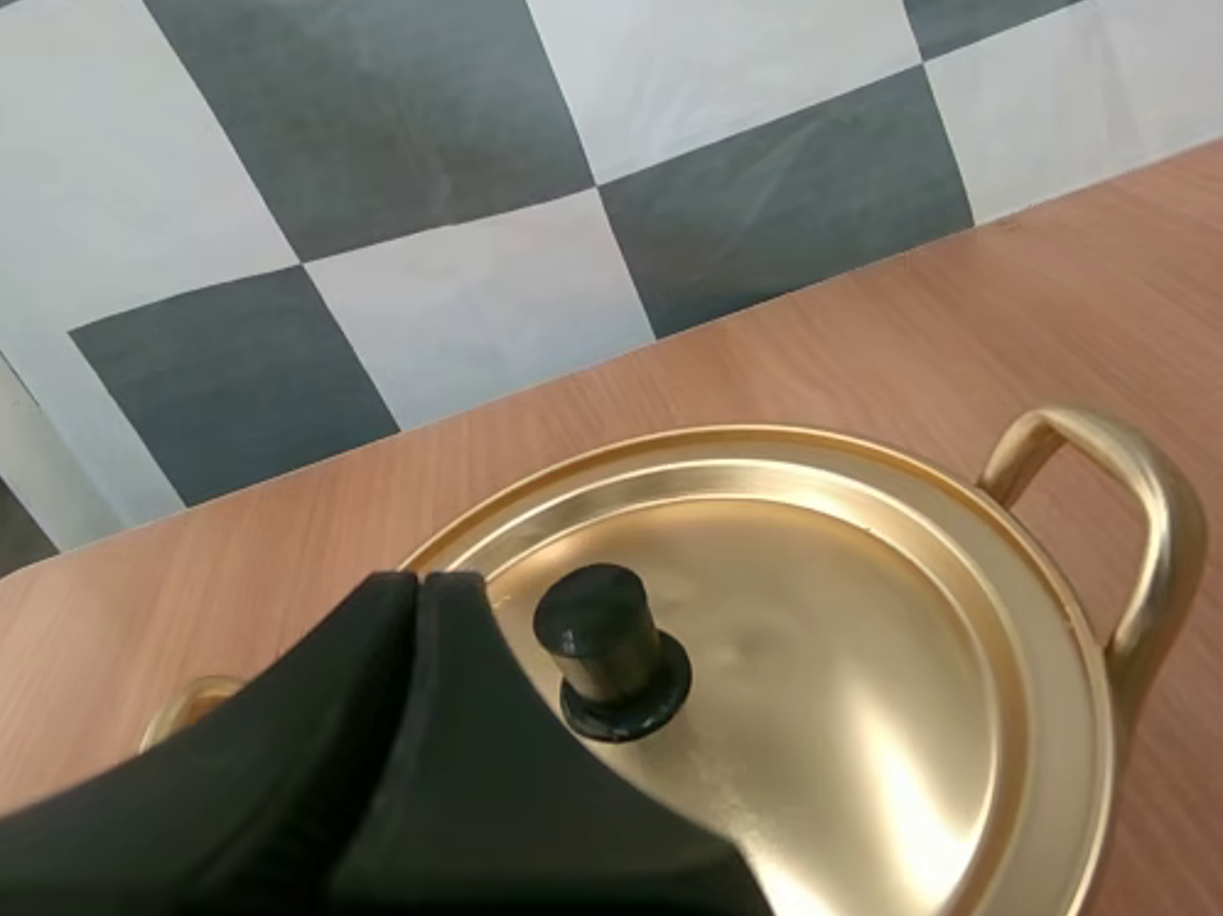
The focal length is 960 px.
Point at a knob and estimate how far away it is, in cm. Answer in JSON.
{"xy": [622, 666], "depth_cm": 18.0}
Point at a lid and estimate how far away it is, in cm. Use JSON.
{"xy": [885, 720], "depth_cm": 17.6}
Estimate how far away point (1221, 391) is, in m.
0.300
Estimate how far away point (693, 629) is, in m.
0.202
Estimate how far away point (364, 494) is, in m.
0.438
